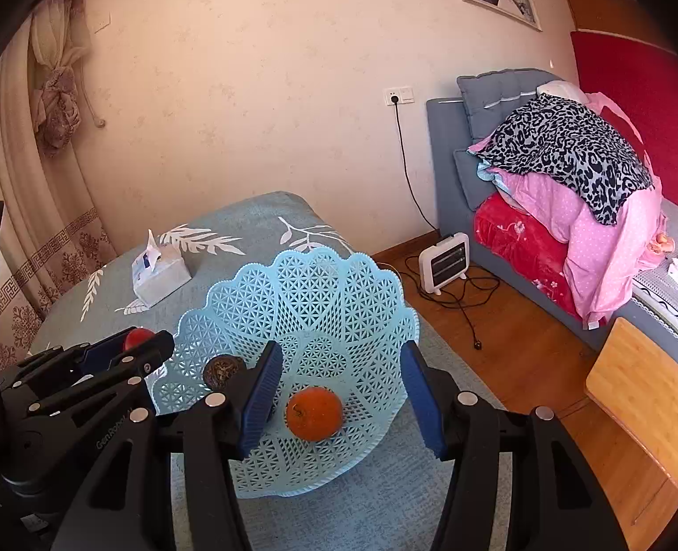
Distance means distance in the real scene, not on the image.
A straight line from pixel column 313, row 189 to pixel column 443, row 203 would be 30 inches long.
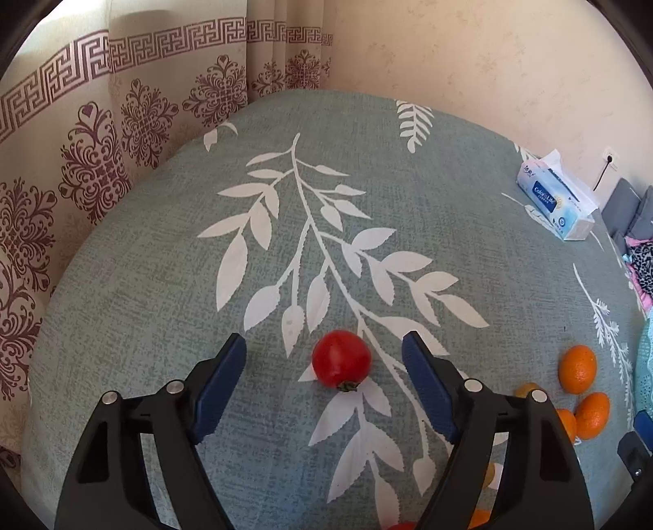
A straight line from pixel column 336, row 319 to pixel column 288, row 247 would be 2 inches long.
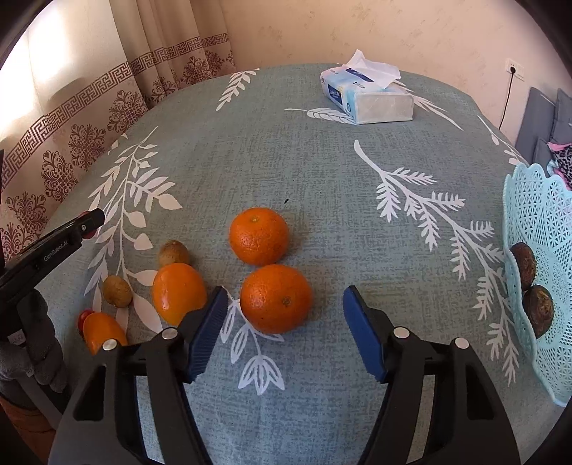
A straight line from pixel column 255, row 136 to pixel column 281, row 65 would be 11 inches long.
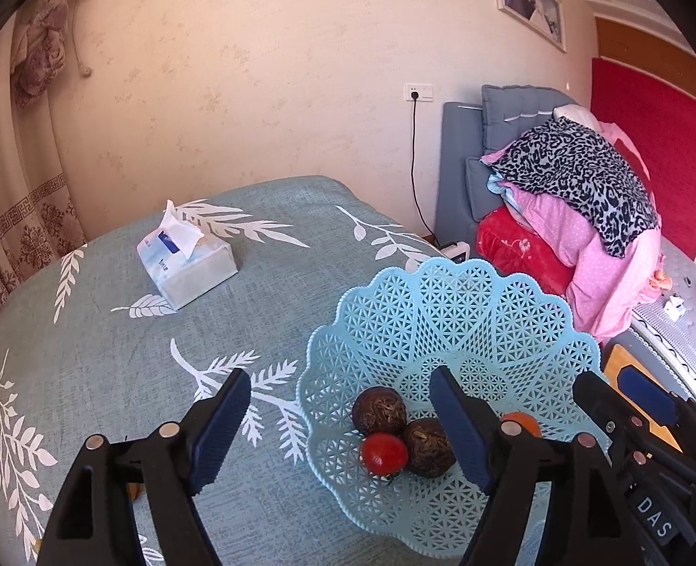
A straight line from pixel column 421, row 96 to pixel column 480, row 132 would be 14 inches long.
